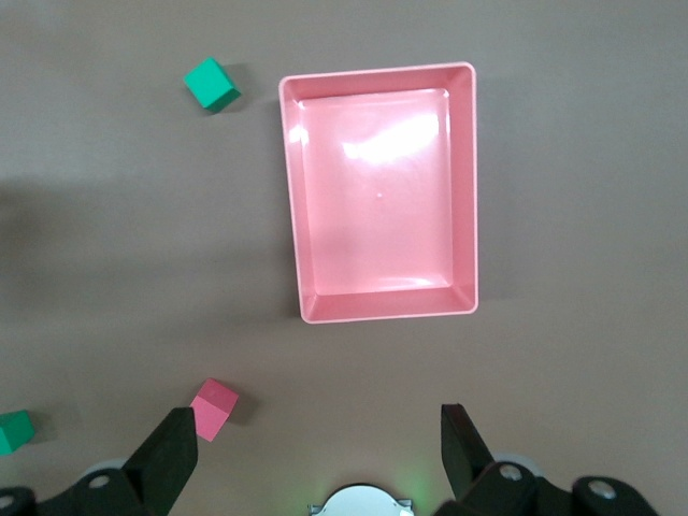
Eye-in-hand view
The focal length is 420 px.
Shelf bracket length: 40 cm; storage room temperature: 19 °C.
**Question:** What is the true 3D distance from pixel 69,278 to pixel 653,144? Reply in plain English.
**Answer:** It comes to 92.5 cm.

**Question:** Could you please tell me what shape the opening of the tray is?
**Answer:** The opening of the tray is rectangular with slightly rounded corners.

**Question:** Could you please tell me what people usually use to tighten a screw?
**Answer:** A screwdriver

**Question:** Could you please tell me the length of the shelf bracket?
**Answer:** The shelf bracket is 40 cm long.

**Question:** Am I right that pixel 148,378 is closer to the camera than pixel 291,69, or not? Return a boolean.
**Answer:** False

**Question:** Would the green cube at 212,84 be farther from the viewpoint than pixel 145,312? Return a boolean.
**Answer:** False

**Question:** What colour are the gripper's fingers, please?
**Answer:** Black

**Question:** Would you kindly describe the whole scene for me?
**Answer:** An empty pink tray sits on a plain grey surface, with two green blocks and one pink block lying outside it. Black gripper fingers reach in from the bottom edge, with a rounded white part between them.

